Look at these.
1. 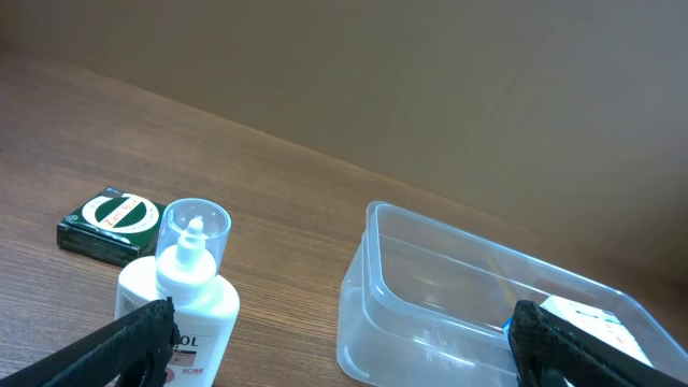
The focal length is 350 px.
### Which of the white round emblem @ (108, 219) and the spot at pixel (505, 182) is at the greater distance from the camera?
spot at pixel (505, 182)

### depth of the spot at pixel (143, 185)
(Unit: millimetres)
372

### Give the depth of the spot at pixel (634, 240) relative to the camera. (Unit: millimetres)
729

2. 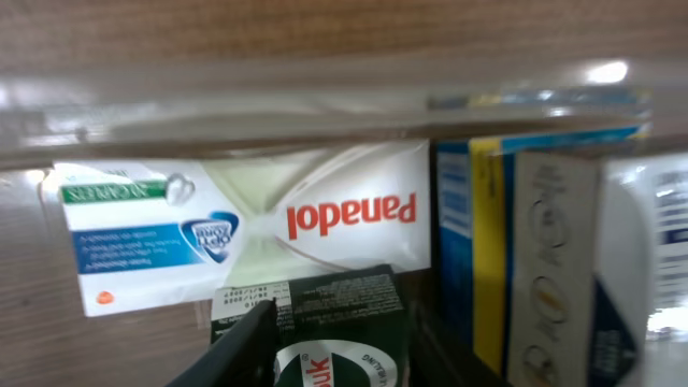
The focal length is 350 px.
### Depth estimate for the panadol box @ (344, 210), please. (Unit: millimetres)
125

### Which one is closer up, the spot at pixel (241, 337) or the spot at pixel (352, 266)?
spot at pixel (241, 337)

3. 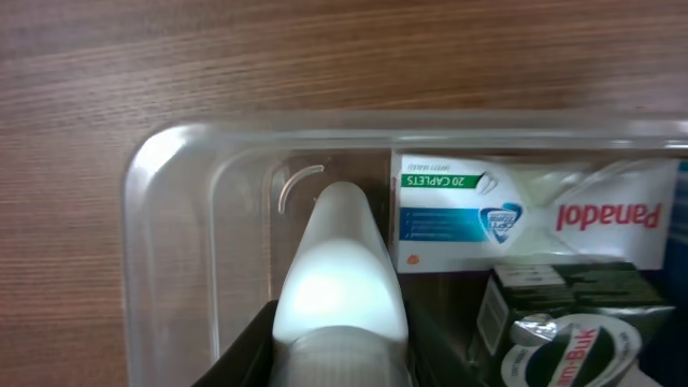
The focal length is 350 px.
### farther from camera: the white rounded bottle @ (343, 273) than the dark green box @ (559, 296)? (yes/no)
no

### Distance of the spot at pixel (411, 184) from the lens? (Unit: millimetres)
145

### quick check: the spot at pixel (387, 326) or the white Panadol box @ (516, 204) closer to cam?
spot at pixel (387, 326)

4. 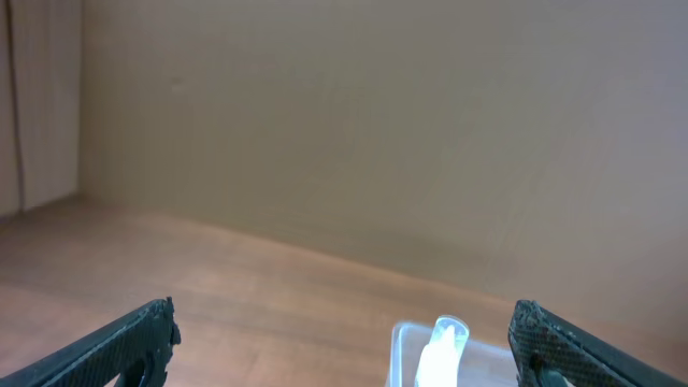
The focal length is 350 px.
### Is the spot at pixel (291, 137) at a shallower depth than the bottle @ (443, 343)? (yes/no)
no

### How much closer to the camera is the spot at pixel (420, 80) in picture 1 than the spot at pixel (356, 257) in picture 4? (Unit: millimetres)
122

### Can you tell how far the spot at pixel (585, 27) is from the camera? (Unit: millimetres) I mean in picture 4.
503

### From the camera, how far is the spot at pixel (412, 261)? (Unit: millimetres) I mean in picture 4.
663

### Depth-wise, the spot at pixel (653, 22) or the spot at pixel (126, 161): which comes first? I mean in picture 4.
spot at pixel (653, 22)

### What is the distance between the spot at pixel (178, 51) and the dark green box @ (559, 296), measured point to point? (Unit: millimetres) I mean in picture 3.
203

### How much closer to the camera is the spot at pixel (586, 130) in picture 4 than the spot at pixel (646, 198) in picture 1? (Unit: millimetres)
122

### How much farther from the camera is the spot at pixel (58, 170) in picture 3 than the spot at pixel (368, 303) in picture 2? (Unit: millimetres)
64

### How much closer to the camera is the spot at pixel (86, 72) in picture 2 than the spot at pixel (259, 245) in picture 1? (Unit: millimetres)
233

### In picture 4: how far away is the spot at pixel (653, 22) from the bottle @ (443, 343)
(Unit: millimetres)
548

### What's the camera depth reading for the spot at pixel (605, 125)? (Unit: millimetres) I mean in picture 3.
172

